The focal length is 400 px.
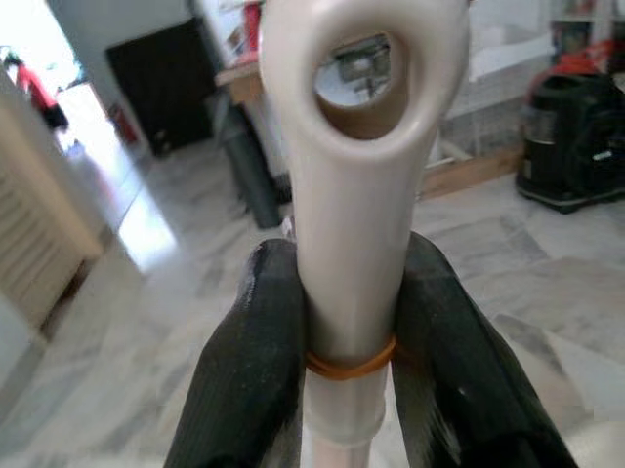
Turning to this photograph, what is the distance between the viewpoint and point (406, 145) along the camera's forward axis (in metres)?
0.059

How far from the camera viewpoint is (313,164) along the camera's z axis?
0.198 ft

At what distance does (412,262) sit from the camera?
80 mm

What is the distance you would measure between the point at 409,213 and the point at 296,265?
0.024 metres

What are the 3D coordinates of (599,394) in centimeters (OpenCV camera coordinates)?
(60.0, 34.1, 84.1)

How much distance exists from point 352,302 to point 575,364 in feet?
3.436

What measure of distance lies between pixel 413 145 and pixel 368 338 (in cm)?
4.0

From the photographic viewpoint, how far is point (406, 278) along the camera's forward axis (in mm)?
77

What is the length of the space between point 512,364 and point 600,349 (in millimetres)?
1080

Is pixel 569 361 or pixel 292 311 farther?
pixel 569 361

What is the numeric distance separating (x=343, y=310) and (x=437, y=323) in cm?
1.7

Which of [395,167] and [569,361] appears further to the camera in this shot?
[569,361]

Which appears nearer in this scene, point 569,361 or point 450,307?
point 450,307

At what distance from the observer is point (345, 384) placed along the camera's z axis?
0.281 ft

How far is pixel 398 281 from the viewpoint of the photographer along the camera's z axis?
0.075 m

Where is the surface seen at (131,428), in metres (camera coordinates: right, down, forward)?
(-0.495, 0.527, 1.072)

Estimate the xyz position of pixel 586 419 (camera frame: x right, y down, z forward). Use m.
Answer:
(0.554, 0.381, 0.813)

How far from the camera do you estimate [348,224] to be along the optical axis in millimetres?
64

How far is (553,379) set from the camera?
0.885 m

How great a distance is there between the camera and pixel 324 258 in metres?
0.069
